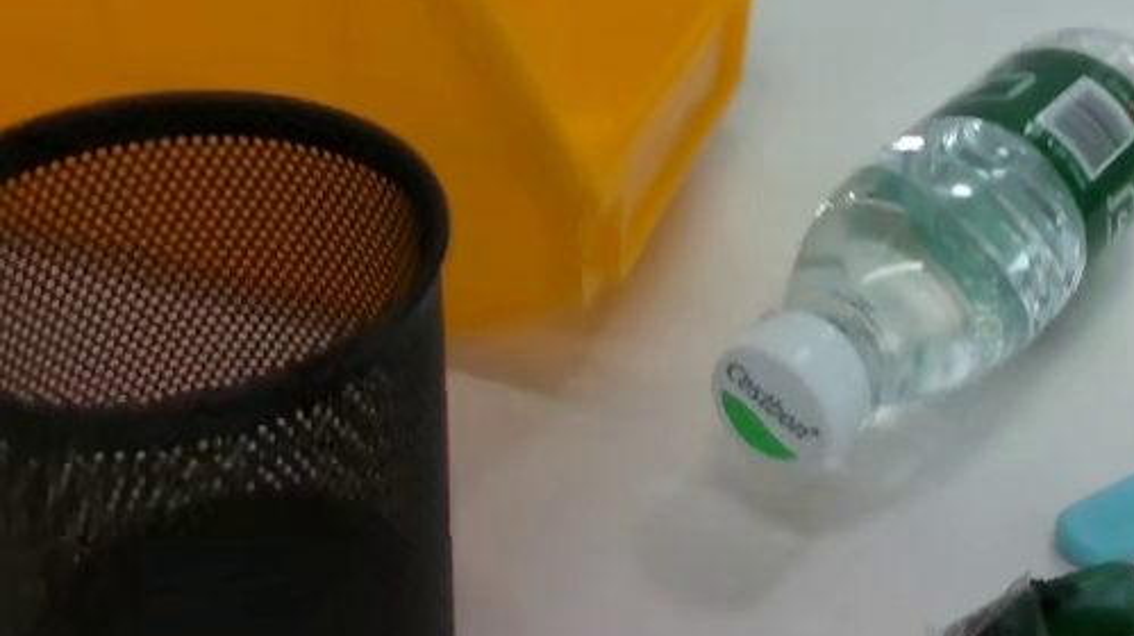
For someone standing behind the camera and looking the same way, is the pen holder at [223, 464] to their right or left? left
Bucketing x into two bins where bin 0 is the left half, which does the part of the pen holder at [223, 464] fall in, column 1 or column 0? column 0
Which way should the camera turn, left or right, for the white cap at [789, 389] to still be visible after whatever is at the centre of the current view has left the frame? right
